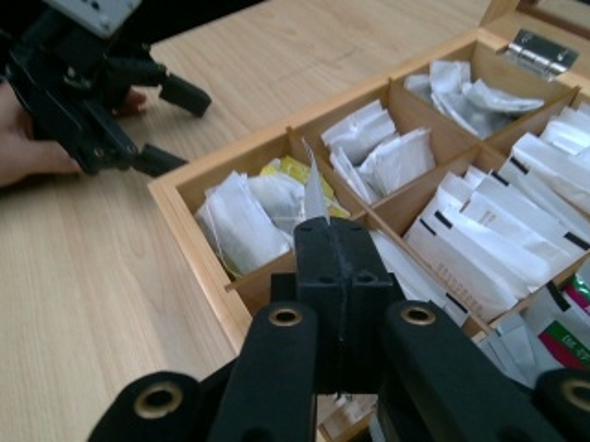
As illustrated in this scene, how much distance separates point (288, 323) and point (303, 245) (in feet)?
0.107

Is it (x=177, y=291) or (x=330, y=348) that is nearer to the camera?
(x=330, y=348)

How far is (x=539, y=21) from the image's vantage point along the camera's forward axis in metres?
0.230

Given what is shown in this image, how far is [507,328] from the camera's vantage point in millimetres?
129

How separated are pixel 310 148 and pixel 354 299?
15.4 cm

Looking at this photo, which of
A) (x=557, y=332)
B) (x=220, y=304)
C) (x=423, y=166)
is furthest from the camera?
(x=423, y=166)

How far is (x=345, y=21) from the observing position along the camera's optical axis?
1.398 feet

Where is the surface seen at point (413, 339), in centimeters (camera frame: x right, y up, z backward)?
(1.9, -1.9, -6.5)

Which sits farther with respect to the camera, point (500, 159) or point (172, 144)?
point (172, 144)

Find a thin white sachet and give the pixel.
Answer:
(314, 188)

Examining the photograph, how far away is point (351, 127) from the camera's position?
0.231m

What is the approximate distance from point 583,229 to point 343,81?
250mm

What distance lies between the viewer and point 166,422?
2.04 inches

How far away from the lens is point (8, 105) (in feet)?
0.879

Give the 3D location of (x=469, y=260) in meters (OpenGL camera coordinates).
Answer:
(0.069, -0.016, -0.159)

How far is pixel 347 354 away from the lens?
0.264 feet

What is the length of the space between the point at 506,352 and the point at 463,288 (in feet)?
0.114

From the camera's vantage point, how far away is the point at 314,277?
0.272ft
